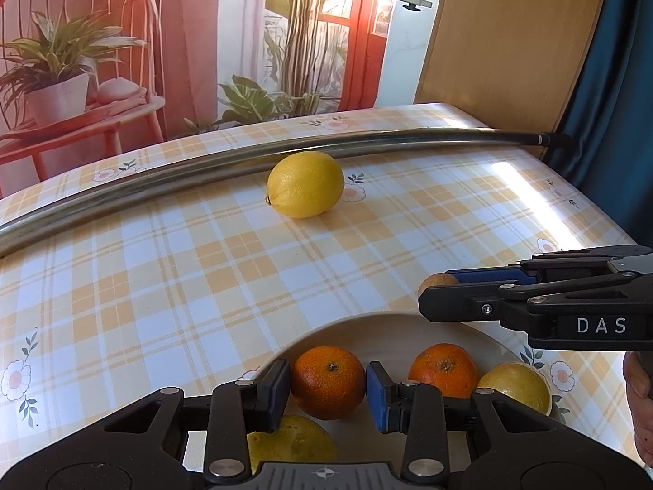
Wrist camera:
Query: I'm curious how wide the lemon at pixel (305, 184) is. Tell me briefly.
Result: To fit around the lemon at pixel (305, 184), the fingers should spread 60 mm.
